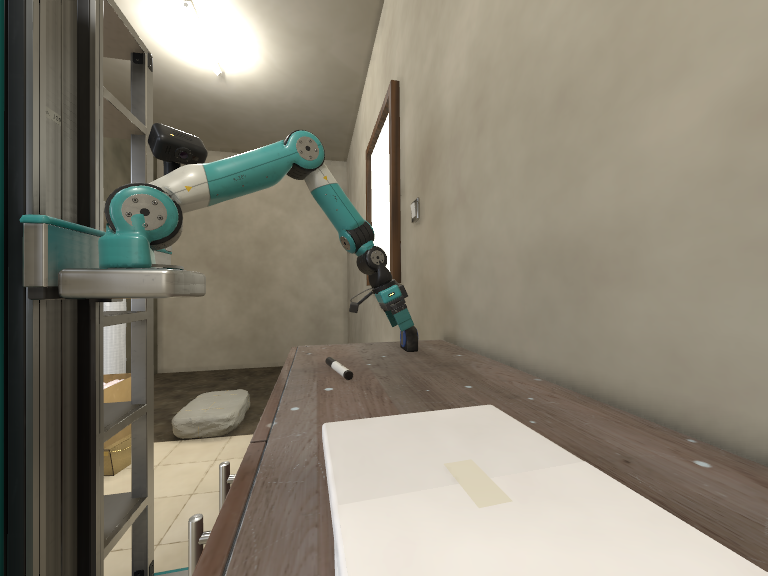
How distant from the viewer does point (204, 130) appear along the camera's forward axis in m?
3.33

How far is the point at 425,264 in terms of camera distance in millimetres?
1185

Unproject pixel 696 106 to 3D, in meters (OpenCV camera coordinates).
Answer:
(0.343, -0.199, 0.340)

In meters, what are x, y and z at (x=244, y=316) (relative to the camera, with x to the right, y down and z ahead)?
(-1.749, 0.357, 3.882)

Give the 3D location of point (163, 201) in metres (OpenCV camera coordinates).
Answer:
(-0.397, -0.156, 0.557)

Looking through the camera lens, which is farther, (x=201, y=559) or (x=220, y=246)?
(x=220, y=246)

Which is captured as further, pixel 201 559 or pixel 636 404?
pixel 636 404

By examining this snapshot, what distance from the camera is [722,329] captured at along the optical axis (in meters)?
0.32

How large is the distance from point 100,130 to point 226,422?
193.7 centimetres

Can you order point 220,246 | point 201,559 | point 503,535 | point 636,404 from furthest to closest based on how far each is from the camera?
point 220,246, point 636,404, point 201,559, point 503,535

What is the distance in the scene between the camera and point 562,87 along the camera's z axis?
523 millimetres

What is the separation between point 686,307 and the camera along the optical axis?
350 millimetres

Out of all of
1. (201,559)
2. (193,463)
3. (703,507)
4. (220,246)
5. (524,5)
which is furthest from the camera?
(220,246)

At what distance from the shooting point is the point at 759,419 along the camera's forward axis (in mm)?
293

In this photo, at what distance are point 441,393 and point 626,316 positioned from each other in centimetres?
28.0

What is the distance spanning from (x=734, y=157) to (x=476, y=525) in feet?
1.38

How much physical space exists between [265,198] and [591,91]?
4.02 m

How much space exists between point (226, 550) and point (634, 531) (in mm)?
244

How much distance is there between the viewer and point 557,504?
0.19 m

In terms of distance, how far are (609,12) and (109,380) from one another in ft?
9.29

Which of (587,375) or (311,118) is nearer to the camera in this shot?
(587,375)

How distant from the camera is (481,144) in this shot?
78.0 centimetres

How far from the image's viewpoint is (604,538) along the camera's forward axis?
0.542 ft
